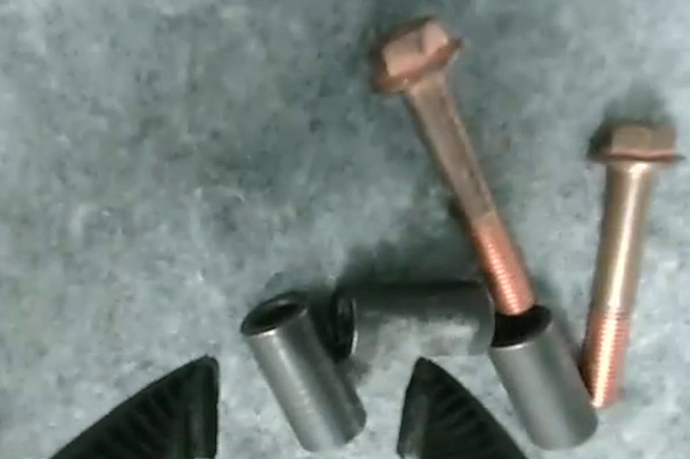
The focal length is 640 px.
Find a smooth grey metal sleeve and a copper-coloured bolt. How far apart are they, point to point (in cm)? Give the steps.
Smooth grey metal sleeve: at (321, 406), depth ≈ 14.7 cm
Copper-coloured bolt: at (638, 148), depth ≈ 14.8 cm
Offset in the image plane ≈ 9.4 cm
Depth offset = 14.8 − 14.7 = 0.1 cm
Total distance = √(offset in the image plane² + depth offset²) = √(9.4² + 0.1²) = 9.4 cm
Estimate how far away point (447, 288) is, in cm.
15.3
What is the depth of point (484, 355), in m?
0.167
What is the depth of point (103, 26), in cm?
13.1
